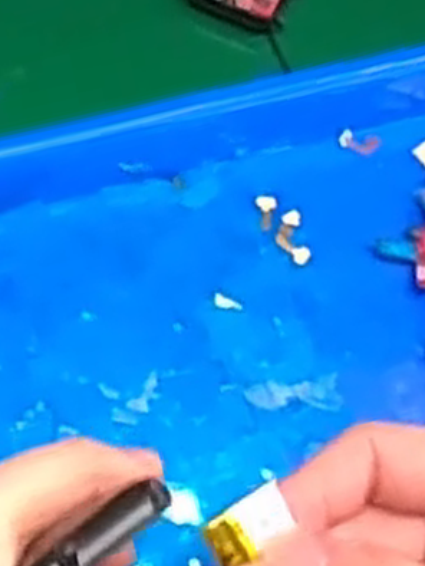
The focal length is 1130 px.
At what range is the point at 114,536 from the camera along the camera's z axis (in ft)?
0.746

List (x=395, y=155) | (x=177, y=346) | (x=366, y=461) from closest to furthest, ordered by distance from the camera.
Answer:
(x=366, y=461) → (x=177, y=346) → (x=395, y=155)

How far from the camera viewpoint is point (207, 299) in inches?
16.30

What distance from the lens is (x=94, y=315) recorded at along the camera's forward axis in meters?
0.402

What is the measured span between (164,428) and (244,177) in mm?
108

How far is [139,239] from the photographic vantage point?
16.59 inches

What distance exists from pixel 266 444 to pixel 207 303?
0.054 m

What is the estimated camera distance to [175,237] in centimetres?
42.4

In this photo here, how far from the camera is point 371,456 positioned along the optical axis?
297 mm

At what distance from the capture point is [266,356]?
1.345 ft

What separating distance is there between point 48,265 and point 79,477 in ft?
0.560

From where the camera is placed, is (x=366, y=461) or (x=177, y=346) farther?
(x=177, y=346)

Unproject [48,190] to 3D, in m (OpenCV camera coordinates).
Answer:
(-0.061, -0.034, 0.419)

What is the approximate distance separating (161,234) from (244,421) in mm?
76

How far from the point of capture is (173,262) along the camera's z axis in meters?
0.418

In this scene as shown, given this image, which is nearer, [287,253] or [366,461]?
[366,461]

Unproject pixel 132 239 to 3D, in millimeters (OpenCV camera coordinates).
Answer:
(-30, -16, 420)

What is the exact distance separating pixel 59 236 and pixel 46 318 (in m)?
0.034

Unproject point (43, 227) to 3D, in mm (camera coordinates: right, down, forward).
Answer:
(-62, -20, 415)

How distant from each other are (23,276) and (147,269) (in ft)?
0.149

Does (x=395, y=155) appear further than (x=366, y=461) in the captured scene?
Yes

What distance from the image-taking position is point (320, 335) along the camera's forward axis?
1.383ft

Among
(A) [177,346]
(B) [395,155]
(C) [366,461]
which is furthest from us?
(B) [395,155]
